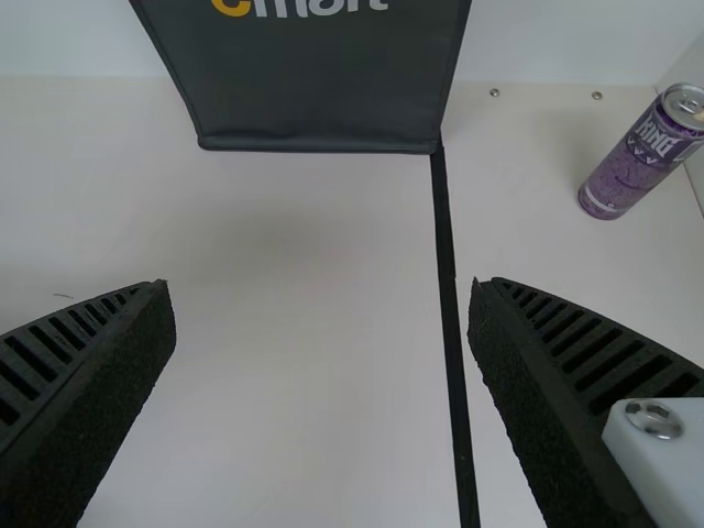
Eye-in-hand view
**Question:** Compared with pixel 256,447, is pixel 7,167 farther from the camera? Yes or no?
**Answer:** yes

